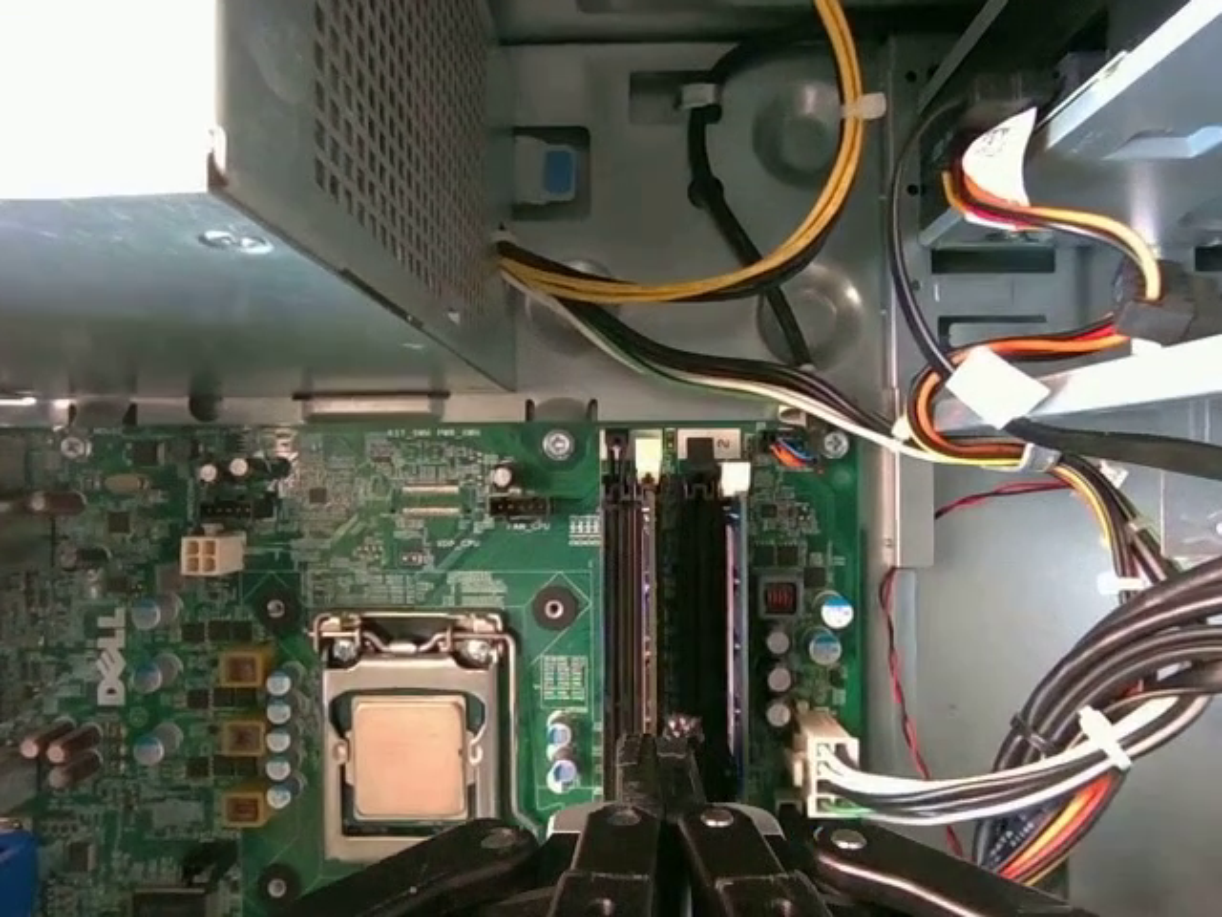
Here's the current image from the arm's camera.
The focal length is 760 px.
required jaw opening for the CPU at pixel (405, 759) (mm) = 30
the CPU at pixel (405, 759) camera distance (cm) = 19.5
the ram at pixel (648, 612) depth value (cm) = 18.2
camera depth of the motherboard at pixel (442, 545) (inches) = 7.9
